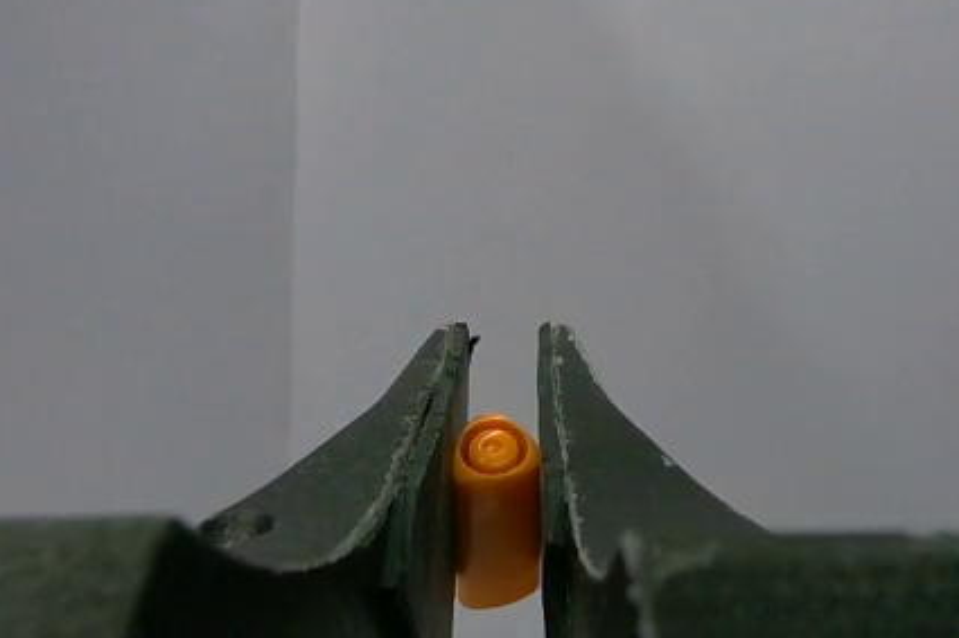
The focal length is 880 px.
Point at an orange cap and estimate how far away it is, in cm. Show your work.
Position in the image: (499, 463)
Edges: (497, 415), (497, 605)
Size in pixels = 605 − 415 = 190 px
Real size ≈ 2.7 cm
Distance from the camera = focal length × real size / size in pixels = 880 × 2.7 / 190 = 12.5 cm
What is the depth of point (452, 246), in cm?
89.2
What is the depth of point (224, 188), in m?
0.852
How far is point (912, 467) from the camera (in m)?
0.733
